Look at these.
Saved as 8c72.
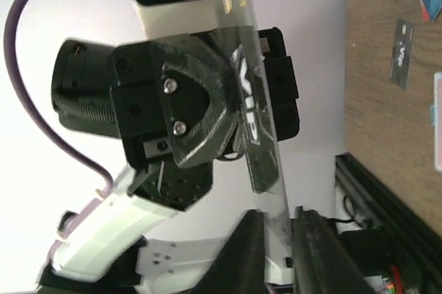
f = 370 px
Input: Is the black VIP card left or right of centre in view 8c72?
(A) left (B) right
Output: B
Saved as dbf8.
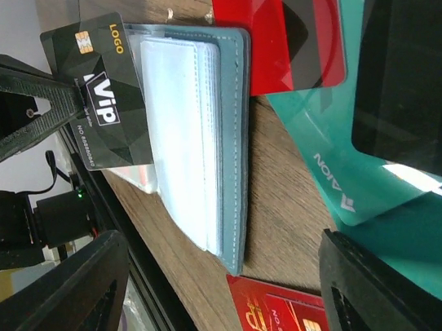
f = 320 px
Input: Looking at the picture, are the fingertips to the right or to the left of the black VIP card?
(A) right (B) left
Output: A
